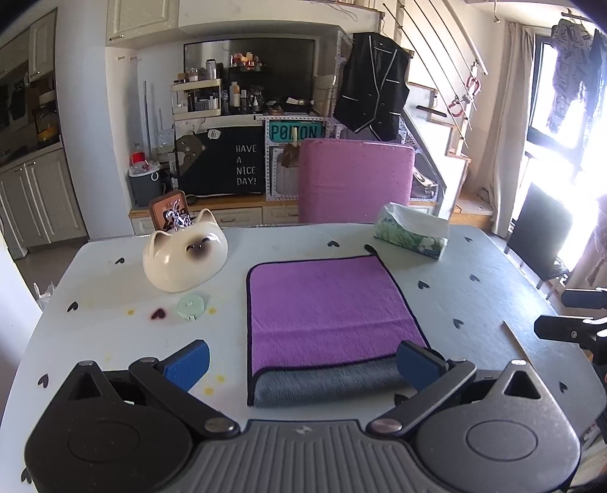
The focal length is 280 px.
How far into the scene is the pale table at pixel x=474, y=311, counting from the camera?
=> 50.3 cm.
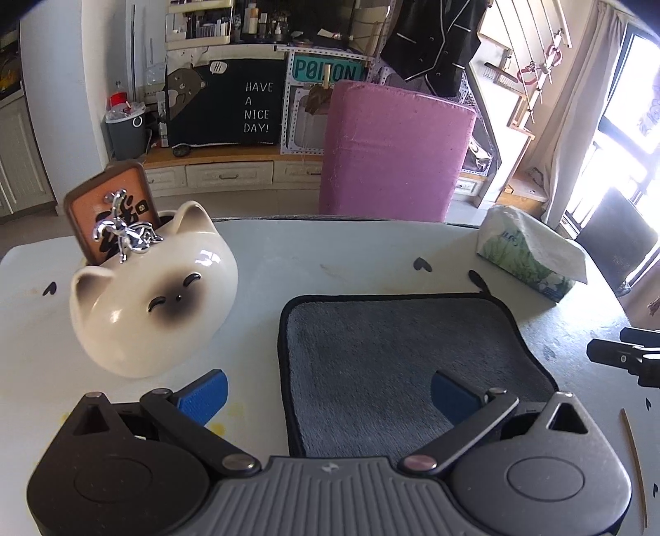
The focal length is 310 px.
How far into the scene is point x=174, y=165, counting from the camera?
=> 138.0 cm.
